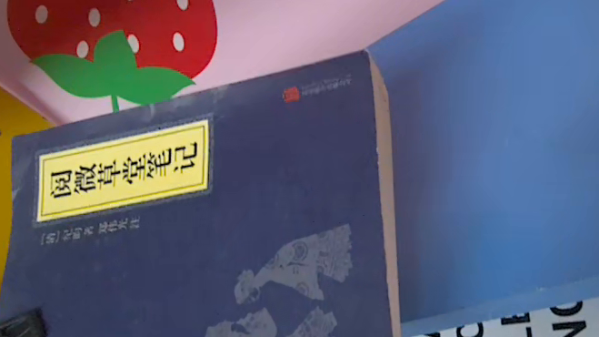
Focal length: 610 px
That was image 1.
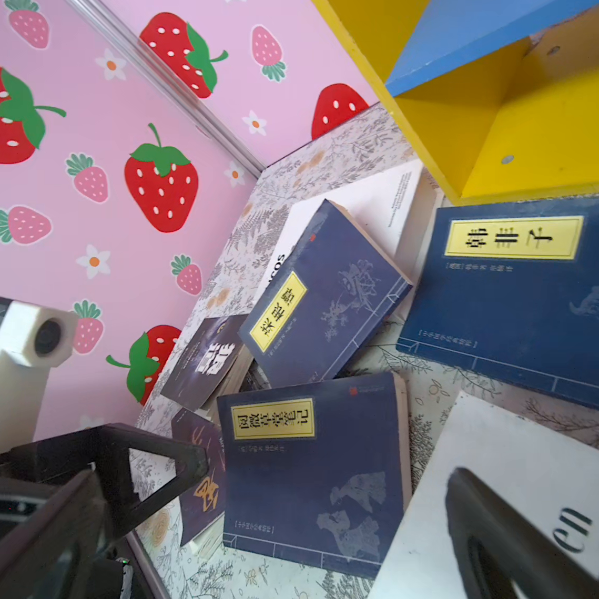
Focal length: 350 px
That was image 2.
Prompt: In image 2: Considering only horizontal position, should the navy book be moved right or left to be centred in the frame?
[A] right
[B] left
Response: [B]

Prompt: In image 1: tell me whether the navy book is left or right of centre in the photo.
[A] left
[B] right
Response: [A]

